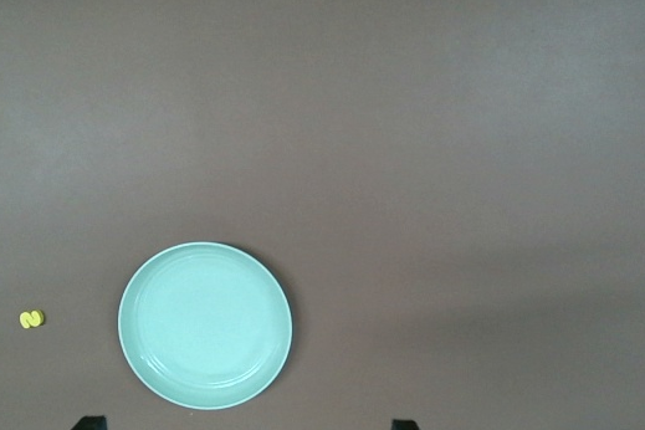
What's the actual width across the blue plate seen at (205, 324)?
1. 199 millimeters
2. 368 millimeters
1.
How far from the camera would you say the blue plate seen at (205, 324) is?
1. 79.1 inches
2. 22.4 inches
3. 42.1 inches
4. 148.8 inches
2.
